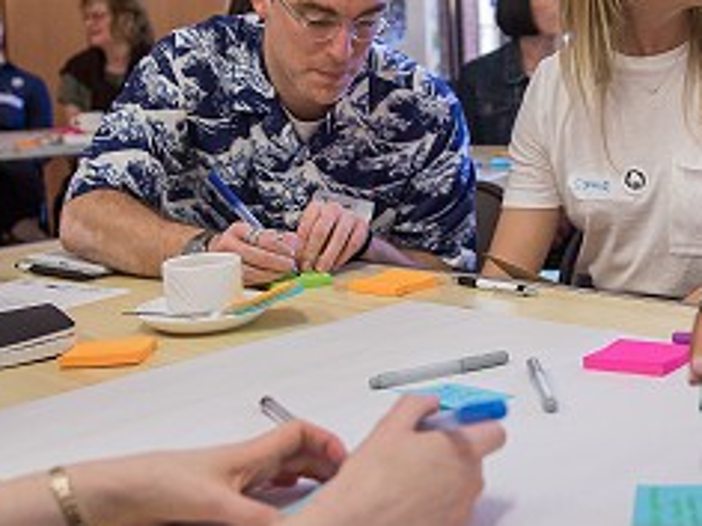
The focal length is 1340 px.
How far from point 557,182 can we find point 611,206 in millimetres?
127

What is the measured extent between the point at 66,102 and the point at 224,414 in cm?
486

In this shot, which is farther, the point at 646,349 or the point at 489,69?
the point at 489,69

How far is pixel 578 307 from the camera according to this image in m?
1.69

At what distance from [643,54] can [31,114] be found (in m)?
4.14

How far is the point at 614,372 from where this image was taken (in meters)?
1.38

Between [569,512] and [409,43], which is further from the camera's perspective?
[409,43]

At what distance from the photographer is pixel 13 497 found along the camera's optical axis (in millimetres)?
1065

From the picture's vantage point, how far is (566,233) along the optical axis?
9.24 ft

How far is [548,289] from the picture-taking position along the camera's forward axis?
1822mm

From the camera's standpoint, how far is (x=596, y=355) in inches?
55.8

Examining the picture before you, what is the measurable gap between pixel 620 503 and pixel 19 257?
151 cm

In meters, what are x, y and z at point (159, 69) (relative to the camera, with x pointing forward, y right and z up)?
(2.43, -0.34, 0.34)

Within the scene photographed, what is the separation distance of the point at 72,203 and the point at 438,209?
64 centimetres

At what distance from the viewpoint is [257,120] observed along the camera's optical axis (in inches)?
94.2

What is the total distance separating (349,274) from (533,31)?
115 inches

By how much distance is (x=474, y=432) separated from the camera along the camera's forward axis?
1.06 m

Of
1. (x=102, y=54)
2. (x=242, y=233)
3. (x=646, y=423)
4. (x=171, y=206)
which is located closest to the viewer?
(x=646, y=423)

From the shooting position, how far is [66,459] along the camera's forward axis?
1249mm

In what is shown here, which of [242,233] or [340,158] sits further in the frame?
[340,158]

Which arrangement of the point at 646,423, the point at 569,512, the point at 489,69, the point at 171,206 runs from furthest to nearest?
the point at 489,69, the point at 171,206, the point at 646,423, the point at 569,512

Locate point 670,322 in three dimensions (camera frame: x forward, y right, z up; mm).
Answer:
(1574, 380, -72)

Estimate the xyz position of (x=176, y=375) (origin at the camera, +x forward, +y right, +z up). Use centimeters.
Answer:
(150, -18, -12)
